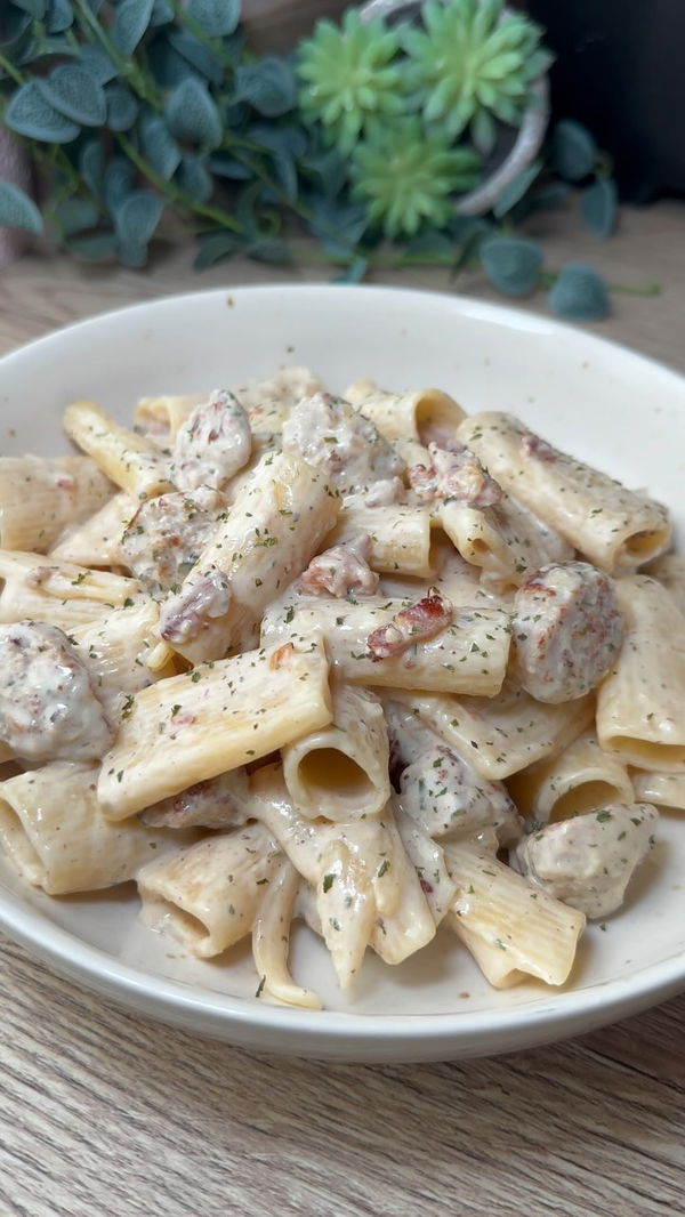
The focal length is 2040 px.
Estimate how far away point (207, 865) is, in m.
0.381
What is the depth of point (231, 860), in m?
0.383
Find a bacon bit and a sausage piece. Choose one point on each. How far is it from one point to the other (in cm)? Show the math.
Bacon bit: pixel (456, 477), depth ≈ 41.9 cm
Sausage piece: pixel (565, 630), depth ≈ 39.3 cm
Offset across the image ≈ 3.7 cm
Depth offset = 41.9 - 39.3 = 2.6 cm
Straight-line distance = √(offset across the image² + depth offset²) = √(3.7² + 2.6²) = 4.5 cm
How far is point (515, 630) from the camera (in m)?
0.395
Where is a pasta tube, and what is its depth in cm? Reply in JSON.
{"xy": [417, 665], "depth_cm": 39.0}
